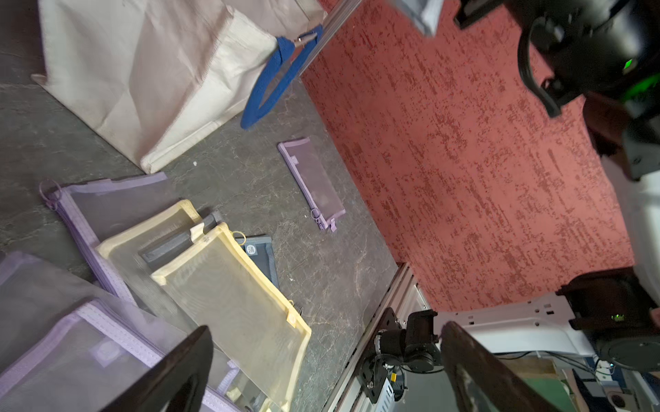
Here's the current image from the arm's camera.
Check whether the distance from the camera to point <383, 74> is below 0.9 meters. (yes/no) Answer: yes
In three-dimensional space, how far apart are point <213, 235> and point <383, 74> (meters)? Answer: 0.617 meters
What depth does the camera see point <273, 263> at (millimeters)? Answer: 406 millimeters
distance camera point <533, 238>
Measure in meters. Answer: 0.580 meters
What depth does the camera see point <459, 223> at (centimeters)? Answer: 66.2 centimeters
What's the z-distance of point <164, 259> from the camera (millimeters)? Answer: 274 millimeters
